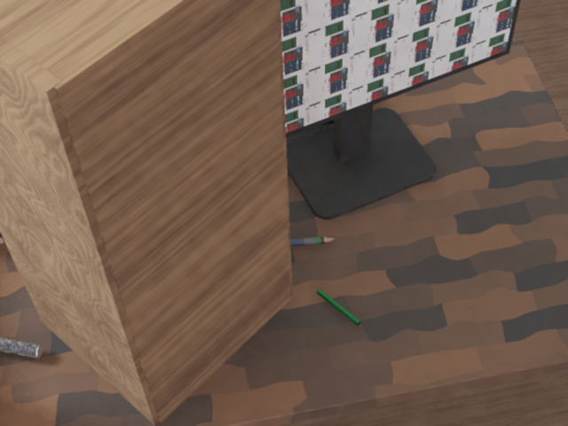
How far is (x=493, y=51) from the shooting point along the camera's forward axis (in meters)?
1.503

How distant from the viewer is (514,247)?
146.2 cm

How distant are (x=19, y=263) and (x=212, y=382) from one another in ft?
1.022

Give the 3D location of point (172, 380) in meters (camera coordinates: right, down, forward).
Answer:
(-0.147, 0.220, 1.260)

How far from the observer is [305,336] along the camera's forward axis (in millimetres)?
1379

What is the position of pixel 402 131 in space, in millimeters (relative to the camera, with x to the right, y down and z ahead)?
(197, -135, 1596)

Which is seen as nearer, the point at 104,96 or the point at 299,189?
the point at 104,96

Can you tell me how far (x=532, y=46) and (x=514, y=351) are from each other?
5.510ft

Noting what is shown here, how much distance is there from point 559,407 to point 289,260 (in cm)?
106.4

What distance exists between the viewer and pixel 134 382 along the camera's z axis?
1.228 meters

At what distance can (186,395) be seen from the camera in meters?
1.321

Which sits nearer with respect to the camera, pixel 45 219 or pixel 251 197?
pixel 45 219

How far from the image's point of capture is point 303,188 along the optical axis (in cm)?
153.0

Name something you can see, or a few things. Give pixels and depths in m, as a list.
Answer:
- monitor [368, 70]: 1.402 m

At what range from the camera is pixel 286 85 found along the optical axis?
134.7 cm

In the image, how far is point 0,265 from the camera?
1470 mm

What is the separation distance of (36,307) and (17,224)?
0.261 metres

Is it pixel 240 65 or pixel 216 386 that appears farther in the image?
pixel 216 386
